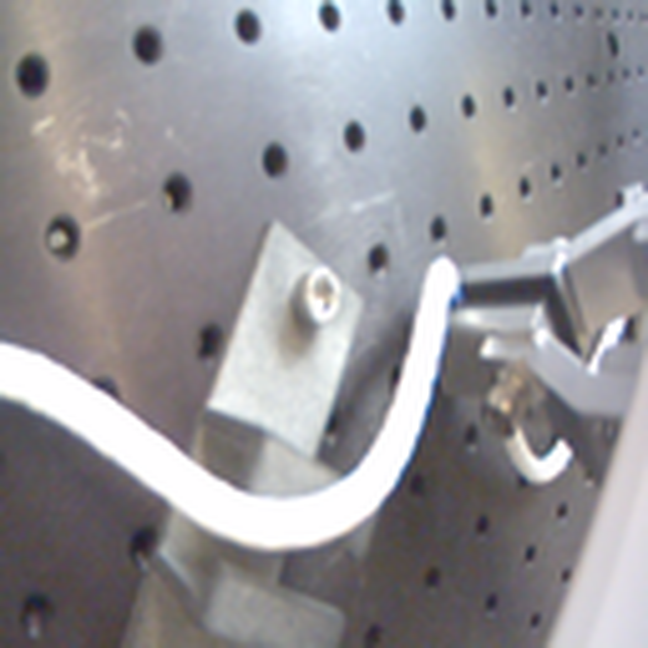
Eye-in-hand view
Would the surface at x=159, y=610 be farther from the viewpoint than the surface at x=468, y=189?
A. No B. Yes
A. No
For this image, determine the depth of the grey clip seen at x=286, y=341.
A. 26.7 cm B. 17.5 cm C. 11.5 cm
C. 11.5 cm
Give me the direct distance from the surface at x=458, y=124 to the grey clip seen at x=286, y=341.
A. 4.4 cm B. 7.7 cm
B. 7.7 cm
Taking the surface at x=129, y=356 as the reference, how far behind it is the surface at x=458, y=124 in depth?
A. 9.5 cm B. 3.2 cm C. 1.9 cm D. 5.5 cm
D. 5.5 cm
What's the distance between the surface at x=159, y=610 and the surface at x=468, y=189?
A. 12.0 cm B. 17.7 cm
A. 12.0 cm
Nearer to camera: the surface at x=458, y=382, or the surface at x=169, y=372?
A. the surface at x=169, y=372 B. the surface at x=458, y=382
A. the surface at x=169, y=372
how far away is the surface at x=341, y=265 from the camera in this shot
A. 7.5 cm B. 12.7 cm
B. 12.7 cm
